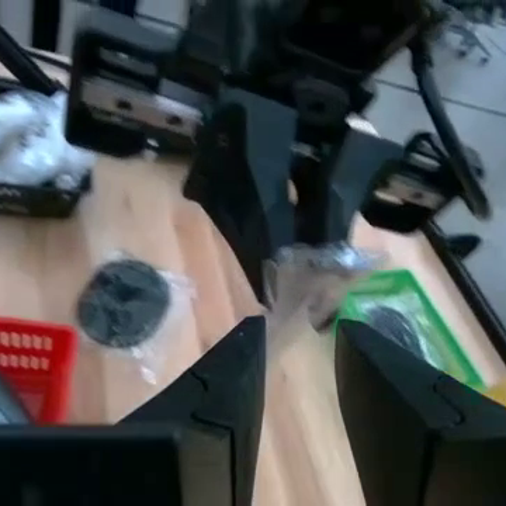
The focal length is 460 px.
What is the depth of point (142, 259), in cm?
46.4
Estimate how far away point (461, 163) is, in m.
0.202
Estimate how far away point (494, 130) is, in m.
3.906
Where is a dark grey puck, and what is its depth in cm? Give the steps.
Pixel: (124, 300)
Edge pixels: (90, 282), (158, 327)
Size in the image = sqrt((158 - 90)**2 + (327 - 282)**2) = 82 px
Real size ~ 7.4 cm
Depth = focal length * real size / size in the image = 460 * 7.4 / 82 = 41.5 cm
